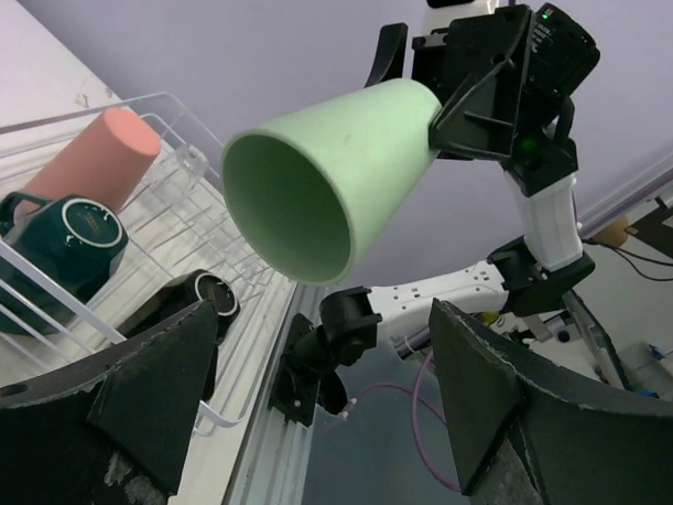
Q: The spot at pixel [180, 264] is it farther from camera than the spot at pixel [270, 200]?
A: Yes.
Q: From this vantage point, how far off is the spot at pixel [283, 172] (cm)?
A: 25 cm.
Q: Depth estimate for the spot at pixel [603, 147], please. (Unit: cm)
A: 76 cm.
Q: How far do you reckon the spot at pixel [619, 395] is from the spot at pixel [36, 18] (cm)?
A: 99 cm.
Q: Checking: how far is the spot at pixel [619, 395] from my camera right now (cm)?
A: 7 cm.
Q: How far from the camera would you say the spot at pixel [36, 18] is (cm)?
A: 75 cm.
